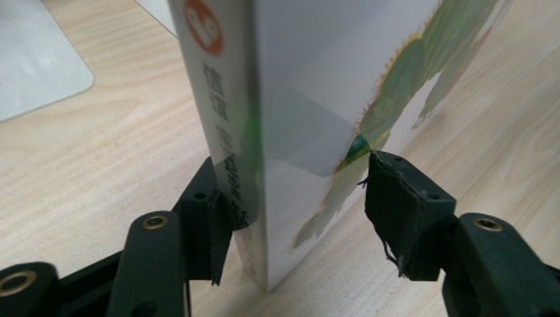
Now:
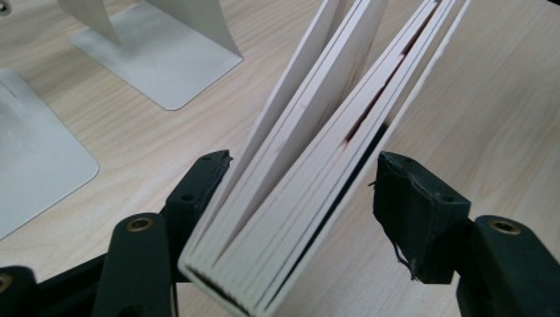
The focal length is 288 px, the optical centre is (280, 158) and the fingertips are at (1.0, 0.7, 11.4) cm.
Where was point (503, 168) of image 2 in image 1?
[534, 160]
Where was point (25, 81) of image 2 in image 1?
out of view
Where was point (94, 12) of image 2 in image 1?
out of view
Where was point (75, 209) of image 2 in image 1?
[60, 118]
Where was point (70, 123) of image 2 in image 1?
[71, 32]
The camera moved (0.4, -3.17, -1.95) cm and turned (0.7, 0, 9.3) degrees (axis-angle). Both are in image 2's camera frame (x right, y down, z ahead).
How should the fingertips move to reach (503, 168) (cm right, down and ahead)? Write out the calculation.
Same point in image 1: (534, 160)
Lens distortion: small
With the camera's turn undone = (534, 160) rotated by (-0.7, 0, -9.3) degrees = (531, 122)
Disparity in y = 122 - 168 = -46 px
Pixels from centre = 122 - 158 = -36 px
Depth = (focal length × move down - pixels from centre × move ahead) / disparity = (288 × (-3.17) - (-36) × (-1.95)) / (-46) = (-912.96 - 70.2) / (-46) = -983.16 / (-46) = 21.4 cm
Right of the camera ≈ 16.8 cm
Down from the camera ≈ 0.7 cm
From the fingertips = (right, down, depth) - fingertips = (16.8, 0.7, 21.4) - (1.0, 0.7, 11.4) = (15.8, 0.0, 10.0) cm
Between the fingers? no
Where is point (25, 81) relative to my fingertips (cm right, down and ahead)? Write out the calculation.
Same point in image 1: out of view, so can't triangulate
Estimated depth ≈ 22.5 cm
Right of the camera ≈ -20.1 cm
Down from the camera ≈ -6.1 cm
From the fingertips = (right, down, depth) - fingertips = (-20.1, -6.1, 22.5) - (1.0, 0.7, 11.4) = (-21.1, -6.8, 11.1) cm
Between the fingers? no
